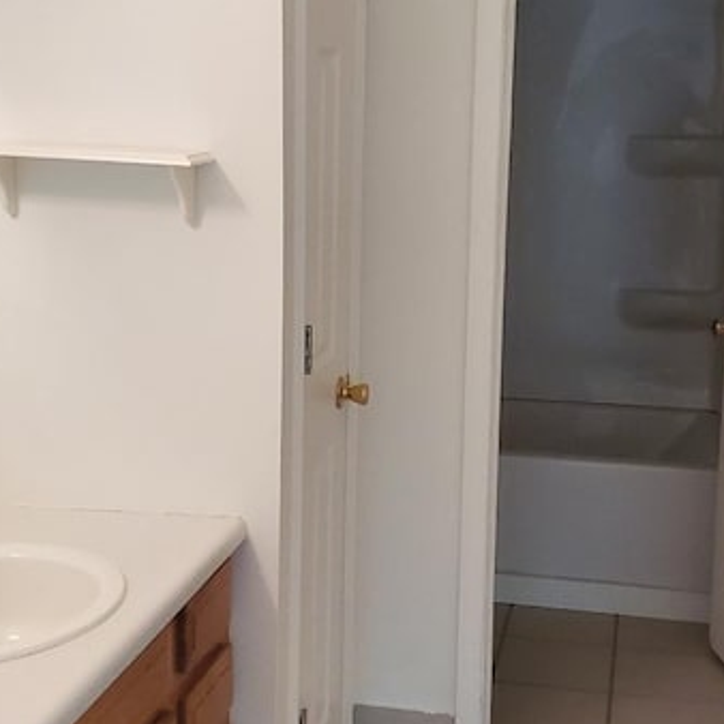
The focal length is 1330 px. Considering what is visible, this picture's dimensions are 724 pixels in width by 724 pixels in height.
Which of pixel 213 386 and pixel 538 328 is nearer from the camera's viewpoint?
pixel 213 386

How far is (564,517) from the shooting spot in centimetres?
391

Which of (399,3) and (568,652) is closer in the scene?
(399,3)

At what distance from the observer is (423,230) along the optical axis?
111 inches

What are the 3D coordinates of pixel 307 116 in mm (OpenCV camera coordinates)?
(-95, -427, 2315)

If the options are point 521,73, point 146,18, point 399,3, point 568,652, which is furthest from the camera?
point 521,73

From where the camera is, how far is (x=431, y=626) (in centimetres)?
299

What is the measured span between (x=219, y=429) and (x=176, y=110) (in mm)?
541

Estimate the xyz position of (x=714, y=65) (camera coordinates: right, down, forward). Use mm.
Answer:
(1179, -993, 4412)

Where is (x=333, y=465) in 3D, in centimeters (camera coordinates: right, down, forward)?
(-6, 21, 272)

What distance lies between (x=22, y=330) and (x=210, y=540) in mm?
508

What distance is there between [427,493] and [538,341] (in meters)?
1.93

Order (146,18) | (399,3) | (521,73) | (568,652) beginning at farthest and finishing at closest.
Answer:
(521,73), (568,652), (399,3), (146,18)

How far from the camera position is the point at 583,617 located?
3.89 metres

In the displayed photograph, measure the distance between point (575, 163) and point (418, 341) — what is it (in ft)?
6.30

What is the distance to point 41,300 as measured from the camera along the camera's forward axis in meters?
2.32

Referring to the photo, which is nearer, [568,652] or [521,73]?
[568,652]

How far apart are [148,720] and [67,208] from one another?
86 cm

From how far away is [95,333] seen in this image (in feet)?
7.59

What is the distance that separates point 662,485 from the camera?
150 inches

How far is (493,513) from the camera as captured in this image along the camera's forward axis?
2.93m

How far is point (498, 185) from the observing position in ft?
9.11

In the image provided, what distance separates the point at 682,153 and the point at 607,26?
1.63 feet
